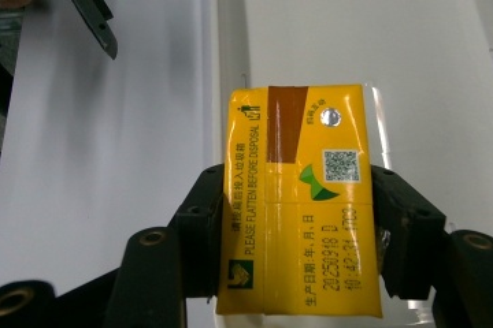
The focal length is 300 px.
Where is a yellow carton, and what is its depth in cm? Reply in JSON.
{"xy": [300, 269], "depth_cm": 7.6}
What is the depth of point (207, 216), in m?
0.070
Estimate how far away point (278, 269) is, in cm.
7.6
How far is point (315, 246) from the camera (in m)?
0.078
